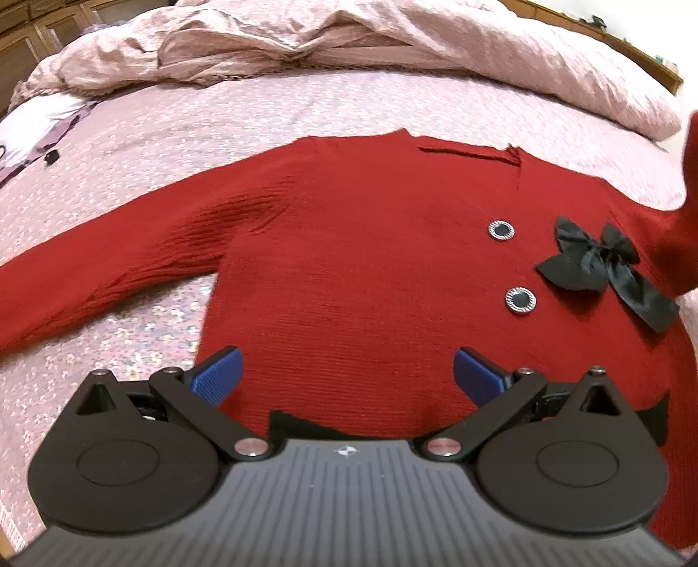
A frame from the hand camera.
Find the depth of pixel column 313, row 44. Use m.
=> 0.489
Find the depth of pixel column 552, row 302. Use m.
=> 0.212
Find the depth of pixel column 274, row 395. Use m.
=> 0.170
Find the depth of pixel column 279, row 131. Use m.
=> 0.378
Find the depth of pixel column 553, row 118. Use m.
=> 0.483
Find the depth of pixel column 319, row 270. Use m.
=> 0.222
